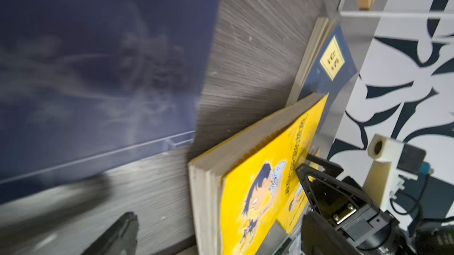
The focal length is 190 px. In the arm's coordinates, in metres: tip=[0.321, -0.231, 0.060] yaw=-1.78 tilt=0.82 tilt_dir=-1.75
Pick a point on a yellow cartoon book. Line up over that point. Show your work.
Yellow cartoon book: pixel (252, 187)
Spot straight below the gripper: (162, 176)
Gap right in the picture ≈ 0.060 m
Gap up in the picture ≈ -0.033 m
Picture right, in the arm's axes = (cos(yaw), sin(yaw)) = (cos(-1.78), sin(-1.78)) = (-0.208, -0.978)
Picture up, in the arm's axes = (-sin(yaw), cos(yaw)) = (0.978, -0.208)
Move = gap right × picture right + gap up × picture up = 0.060 × (-0.208, -0.978) + (-0.033) × (0.978, -0.208) = (-0.045, -0.052) m
New position = tip + move = (0.321, -0.231) + (-0.045, -0.052) = (0.276, -0.283) m
Distance to move = √((-0.045)² + (-0.052)²) = 0.069 m
Already lined up (within 0.02 m)? 0.069 ≥ 0.02, so no
